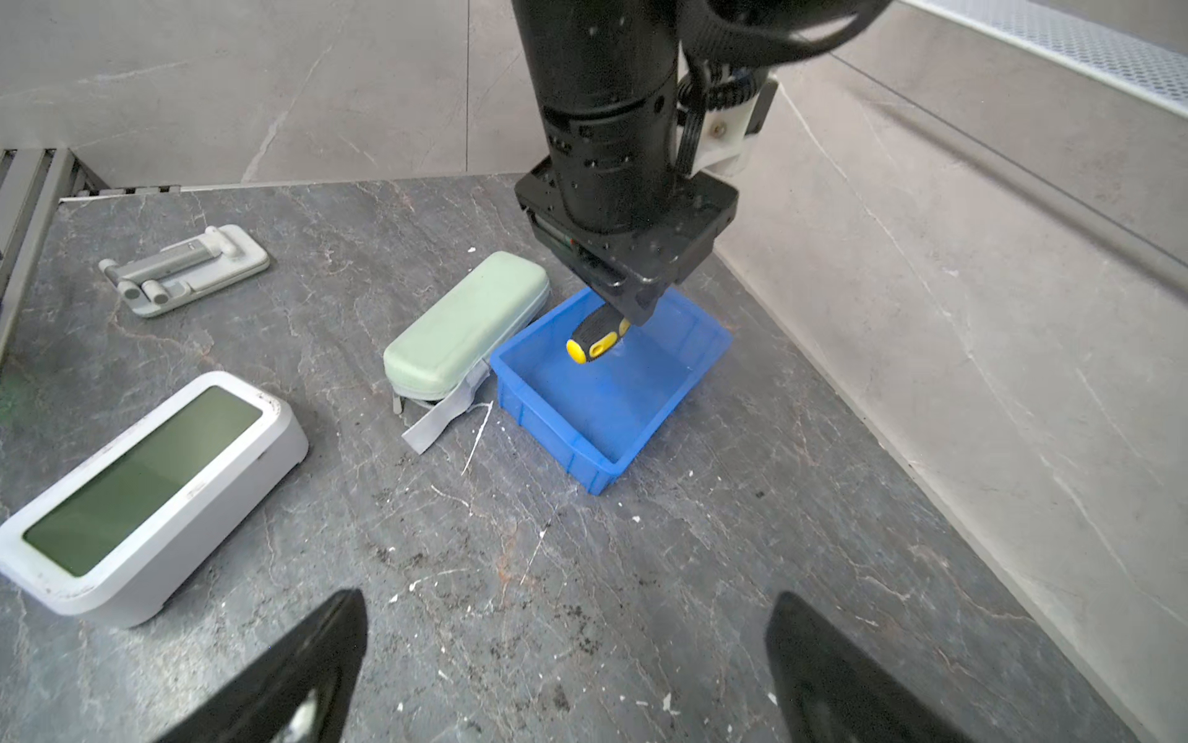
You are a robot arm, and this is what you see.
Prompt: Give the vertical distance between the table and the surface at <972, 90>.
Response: 0.246 m

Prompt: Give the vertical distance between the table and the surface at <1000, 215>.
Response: 0.190 m

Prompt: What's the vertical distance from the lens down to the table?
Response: 0.317 m

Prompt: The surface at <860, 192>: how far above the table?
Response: 0.144 m

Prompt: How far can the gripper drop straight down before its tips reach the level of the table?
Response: 0.213 m

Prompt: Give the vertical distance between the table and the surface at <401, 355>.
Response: 0.038 m

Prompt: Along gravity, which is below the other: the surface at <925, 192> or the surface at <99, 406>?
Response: The surface at <99, 406>

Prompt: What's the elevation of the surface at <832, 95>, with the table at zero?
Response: 0.196 m

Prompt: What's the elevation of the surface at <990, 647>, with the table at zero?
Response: 0.000 m

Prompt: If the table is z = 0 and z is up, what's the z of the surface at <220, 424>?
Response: 0.045 m

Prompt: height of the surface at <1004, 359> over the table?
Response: 0.114 m

